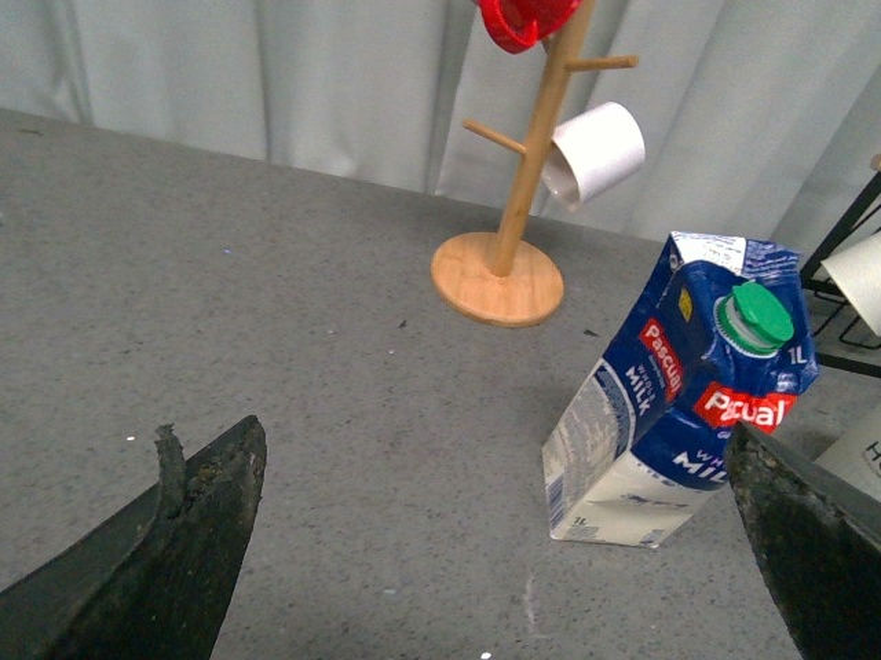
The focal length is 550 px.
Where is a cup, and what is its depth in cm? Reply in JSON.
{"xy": [598, 147], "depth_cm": 43.4}
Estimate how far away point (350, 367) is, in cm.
43.3
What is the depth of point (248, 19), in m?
0.534
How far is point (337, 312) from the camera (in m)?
0.475
